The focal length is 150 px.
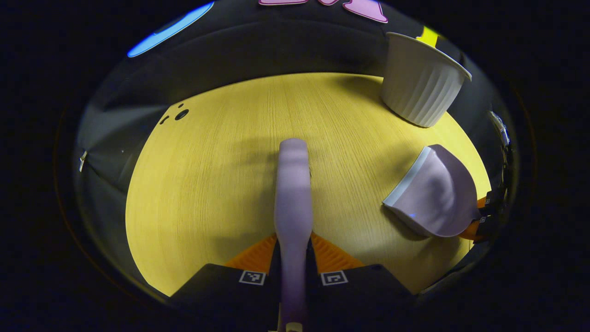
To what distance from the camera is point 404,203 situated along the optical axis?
7.01 inches

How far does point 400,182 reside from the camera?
0.197 metres

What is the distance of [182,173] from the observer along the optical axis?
0.772ft

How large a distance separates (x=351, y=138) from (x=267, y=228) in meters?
0.219

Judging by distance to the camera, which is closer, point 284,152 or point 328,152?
point 284,152

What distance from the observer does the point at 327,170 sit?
0.724 feet

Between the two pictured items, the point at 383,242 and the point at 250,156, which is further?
the point at 250,156

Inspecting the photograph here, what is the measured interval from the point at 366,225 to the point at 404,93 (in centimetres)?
30.8

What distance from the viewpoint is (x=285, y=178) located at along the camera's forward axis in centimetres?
15.0

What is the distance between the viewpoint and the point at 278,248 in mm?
113

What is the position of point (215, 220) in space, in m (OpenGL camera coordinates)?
(-0.121, -0.089, -0.193)

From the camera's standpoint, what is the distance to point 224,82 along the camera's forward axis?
0.372 metres

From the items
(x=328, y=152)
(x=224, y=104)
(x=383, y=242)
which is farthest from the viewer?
(x=224, y=104)

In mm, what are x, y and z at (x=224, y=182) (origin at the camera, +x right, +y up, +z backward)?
(-115, -25, -223)

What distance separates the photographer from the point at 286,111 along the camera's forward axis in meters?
0.291

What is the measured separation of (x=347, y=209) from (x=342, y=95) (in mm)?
304

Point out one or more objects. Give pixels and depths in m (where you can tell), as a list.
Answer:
- counter [216, 185]: 0.221 m
- broom [292, 185]: 0.144 m
- dustpan [435, 193]
- bin [421, 83]

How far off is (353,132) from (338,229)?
195mm
